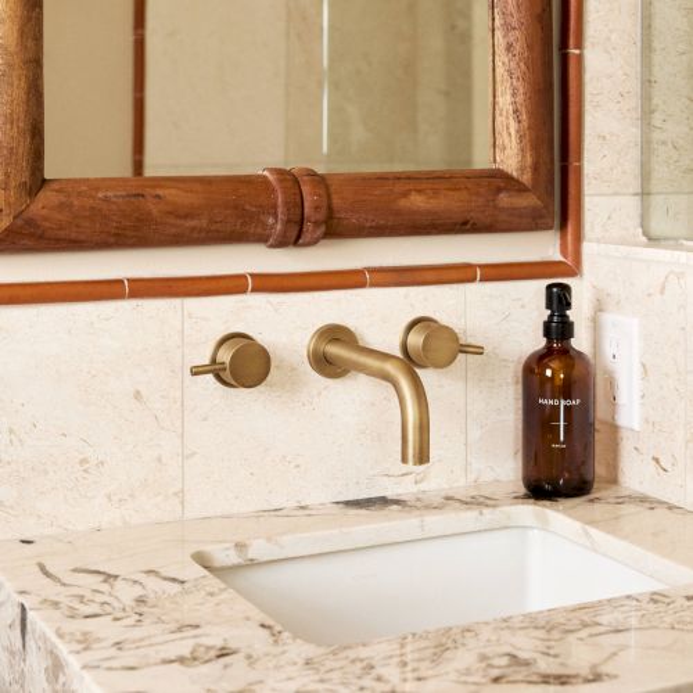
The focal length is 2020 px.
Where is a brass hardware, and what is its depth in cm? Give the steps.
Position in the image: (380, 366)
Edge pixels: (320, 327), (430, 435)
Span in the image = √((430 - 320)² + (435 - 327)²) = 154 px
Real span ≈ 14.3 cm
Distance from the camera = focal length · real span / span in the image = 2020 · 14.3 / 154 = 187.6 cm
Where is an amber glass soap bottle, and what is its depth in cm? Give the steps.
Position in the image: (559, 408)
Edge pixels: (556, 496), (559, 283)
Span in the image = √((559 - 556)² + (496 - 283)²) = 213 px
Real span ≈ 21.2 cm
Distance from the camera = focal length · real span / span in the image = 2020 · 21.2 / 213 = 201.1 cm
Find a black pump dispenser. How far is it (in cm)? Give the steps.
Position in the image: (559, 312)
Edge pixels: (559, 282), (559, 340)
Span in the image = 340 - 282 = 58 px
Real span ≈ 5.7 cm
Distance from the camera = focal length · real span / span in the image = 2020 · 5.7 / 58 = 198.5 cm
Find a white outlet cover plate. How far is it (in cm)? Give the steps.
Position in the image: (618, 370)
Edge pixels: (616, 313), (620, 426)
Span in the image = √((620 - 616)² + (426 - 313)²) = 113 px
Real span ≈ 11.5 cm
Distance from the camera = focal length · real span / span in the image = 2020 · 11.5 / 113 = 205.6 cm
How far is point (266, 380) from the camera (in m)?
1.975
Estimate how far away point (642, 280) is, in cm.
202.2
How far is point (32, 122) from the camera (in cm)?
183.6
